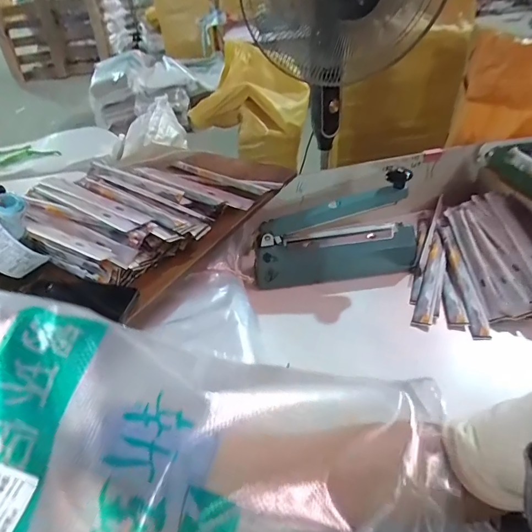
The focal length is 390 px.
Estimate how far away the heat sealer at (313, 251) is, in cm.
73.1
